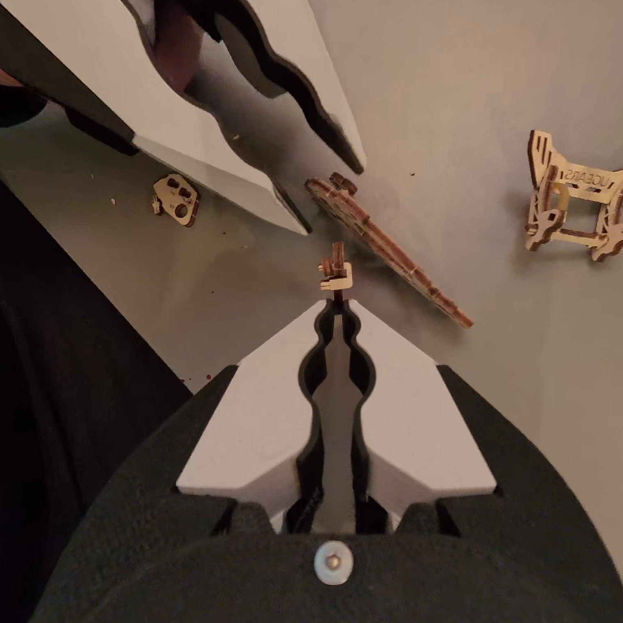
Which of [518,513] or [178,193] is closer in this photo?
[518,513]

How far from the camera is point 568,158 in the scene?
0.146 m

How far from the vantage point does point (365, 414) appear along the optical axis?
0.253ft

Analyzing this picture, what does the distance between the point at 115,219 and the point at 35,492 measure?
0.171m

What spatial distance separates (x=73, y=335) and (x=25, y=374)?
0.039 meters

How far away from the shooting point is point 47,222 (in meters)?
0.229

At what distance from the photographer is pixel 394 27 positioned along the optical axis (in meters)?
0.177

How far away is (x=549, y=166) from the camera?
13.0 centimetres

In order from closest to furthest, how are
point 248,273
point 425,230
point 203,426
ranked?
point 203,426 → point 425,230 → point 248,273

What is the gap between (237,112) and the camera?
0.650 feet

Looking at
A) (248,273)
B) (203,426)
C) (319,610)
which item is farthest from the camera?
(248,273)

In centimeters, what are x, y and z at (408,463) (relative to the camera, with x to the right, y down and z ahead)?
(2.0, 3.2, 6.5)

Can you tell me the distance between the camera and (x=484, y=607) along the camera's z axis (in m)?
0.040

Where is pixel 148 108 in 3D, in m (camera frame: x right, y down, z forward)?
(-0.050, -0.063, 0.113)

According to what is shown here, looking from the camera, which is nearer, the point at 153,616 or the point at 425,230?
the point at 153,616

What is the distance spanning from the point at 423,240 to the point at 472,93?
7.4cm

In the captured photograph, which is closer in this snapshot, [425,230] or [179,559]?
[179,559]

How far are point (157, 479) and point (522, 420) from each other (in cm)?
14.7

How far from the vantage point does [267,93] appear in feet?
0.542

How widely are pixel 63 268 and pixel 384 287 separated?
20.1cm

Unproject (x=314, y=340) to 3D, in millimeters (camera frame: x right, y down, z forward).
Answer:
(2, 10, 104)

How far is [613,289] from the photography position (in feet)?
0.442

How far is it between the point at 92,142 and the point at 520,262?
0.841 feet
